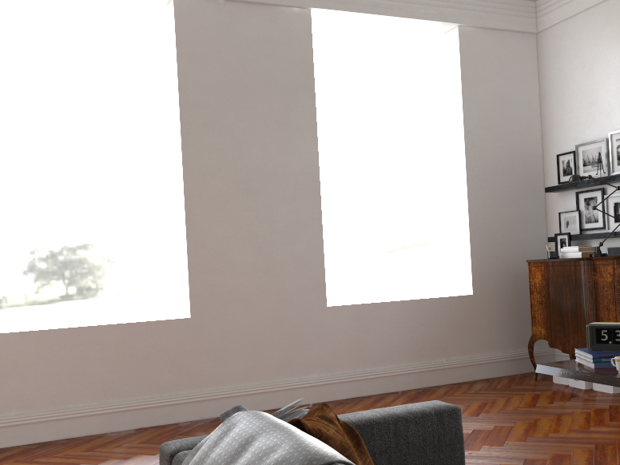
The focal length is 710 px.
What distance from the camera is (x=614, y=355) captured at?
3.03 m

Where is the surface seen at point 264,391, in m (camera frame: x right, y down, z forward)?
(-0.41, 1.42, 6.28)

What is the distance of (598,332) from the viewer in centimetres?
315

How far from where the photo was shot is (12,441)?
5516 millimetres

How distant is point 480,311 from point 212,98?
134 inches

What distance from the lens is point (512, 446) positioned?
459cm

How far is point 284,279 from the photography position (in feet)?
21.1

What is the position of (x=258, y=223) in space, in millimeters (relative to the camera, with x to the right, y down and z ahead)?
(-459, -80, 6385)

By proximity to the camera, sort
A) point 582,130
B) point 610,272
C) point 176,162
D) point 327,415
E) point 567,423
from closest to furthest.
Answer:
point 327,415 < point 567,423 < point 610,272 < point 176,162 < point 582,130

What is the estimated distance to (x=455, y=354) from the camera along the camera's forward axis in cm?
708

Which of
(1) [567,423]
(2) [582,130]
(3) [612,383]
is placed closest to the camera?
(3) [612,383]

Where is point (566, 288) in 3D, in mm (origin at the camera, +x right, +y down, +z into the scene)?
(2349, 507, 6362)

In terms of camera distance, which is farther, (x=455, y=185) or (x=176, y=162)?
(x=455, y=185)

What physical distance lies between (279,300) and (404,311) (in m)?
1.31

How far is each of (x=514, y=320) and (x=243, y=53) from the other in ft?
12.7

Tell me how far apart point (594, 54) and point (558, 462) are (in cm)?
437

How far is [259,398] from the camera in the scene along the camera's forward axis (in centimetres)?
627

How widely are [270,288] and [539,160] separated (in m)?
3.36

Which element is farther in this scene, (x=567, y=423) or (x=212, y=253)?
(x=212, y=253)

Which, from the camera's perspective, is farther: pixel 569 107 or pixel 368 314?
pixel 569 107

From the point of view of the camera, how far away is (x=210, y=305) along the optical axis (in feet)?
20.3

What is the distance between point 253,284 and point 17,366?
6.60ft

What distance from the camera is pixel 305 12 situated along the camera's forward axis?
6687 millimetres
